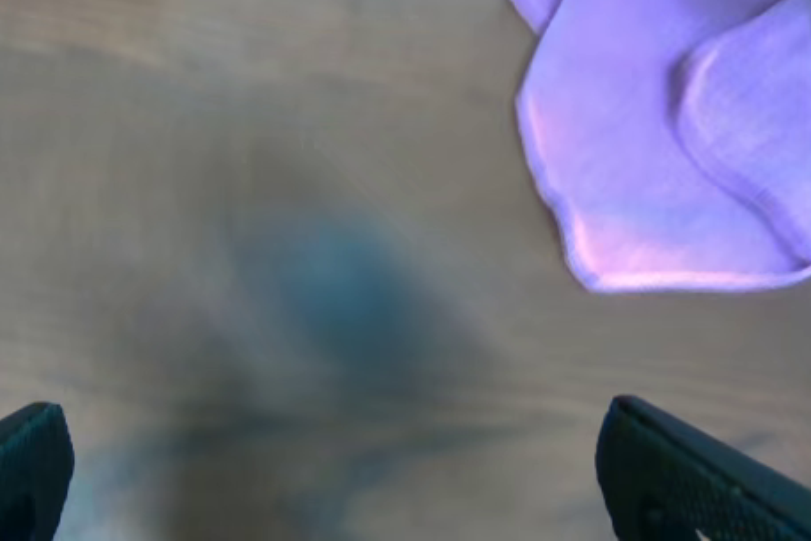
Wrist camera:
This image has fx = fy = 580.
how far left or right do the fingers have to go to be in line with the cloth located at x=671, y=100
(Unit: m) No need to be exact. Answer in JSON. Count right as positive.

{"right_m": 0.22}

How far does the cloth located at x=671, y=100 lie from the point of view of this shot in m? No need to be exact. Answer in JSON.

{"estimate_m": 0.37}

